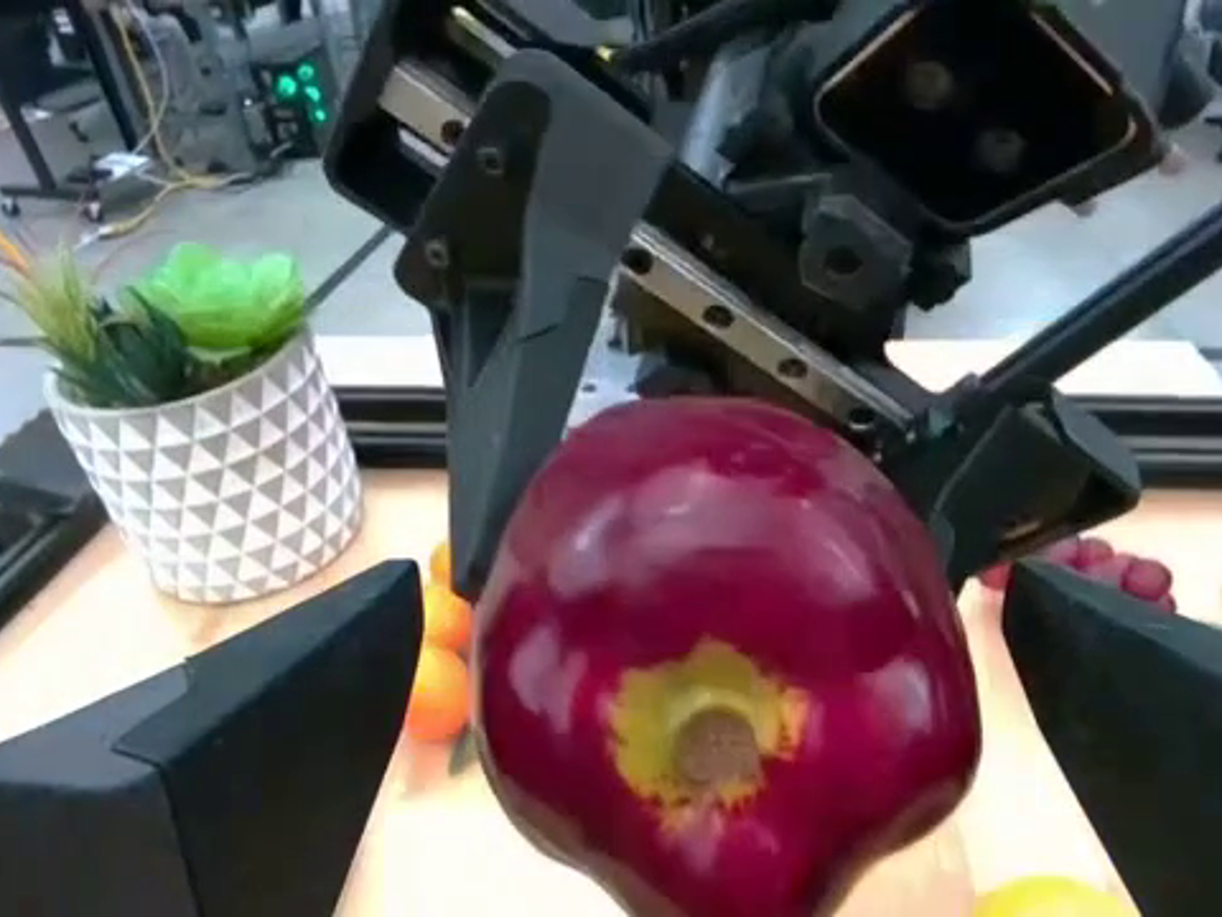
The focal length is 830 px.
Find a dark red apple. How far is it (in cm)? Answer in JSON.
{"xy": [726, 709], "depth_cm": 7.6}
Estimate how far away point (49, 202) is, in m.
3.874
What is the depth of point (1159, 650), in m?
0.079
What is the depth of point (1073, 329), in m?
0.429
